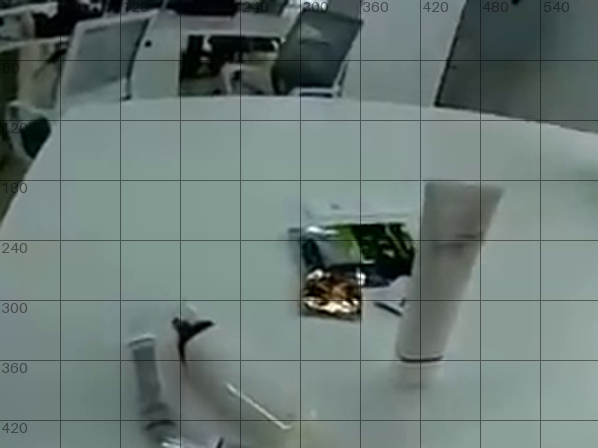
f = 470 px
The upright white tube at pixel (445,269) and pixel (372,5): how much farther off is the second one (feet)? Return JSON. {"value_ft": 7.8}
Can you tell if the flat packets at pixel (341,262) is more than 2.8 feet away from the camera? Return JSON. {"value": false}
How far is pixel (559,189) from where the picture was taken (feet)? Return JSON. {"value_ft": 2.8}
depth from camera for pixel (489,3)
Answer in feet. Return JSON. {"value_ft": 10.9}
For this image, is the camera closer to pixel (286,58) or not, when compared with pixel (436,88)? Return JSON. {"value": true}
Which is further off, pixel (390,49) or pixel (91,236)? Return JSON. {"value": "pixel (390,49)"}
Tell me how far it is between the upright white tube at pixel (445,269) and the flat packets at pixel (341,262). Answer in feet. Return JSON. {"value_ft": 0.7}
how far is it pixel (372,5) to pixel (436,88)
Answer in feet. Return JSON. {"value_ft": 2.7}
